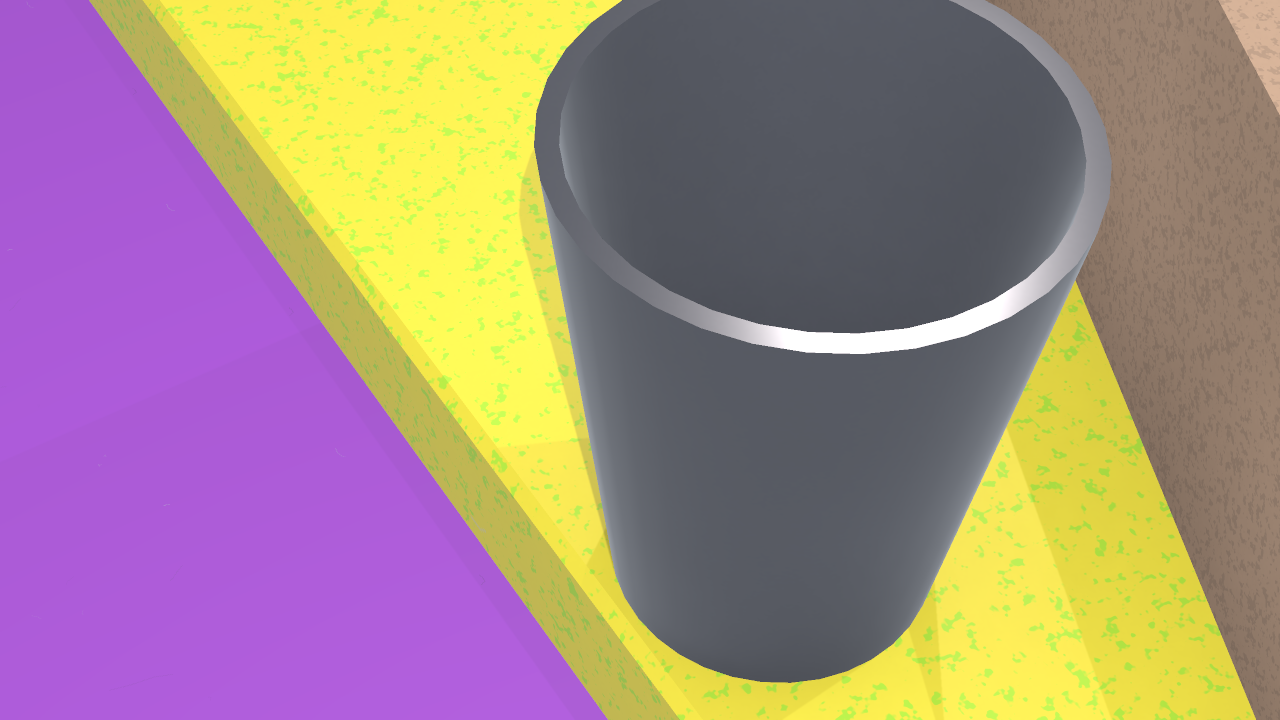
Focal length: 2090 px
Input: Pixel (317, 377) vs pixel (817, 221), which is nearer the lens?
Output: pixel (817, 221)
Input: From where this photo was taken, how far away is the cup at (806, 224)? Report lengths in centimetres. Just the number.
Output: 29.8
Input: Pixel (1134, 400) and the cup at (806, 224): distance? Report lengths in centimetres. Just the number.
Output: 6.7
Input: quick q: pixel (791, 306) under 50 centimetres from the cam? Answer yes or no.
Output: Yes.
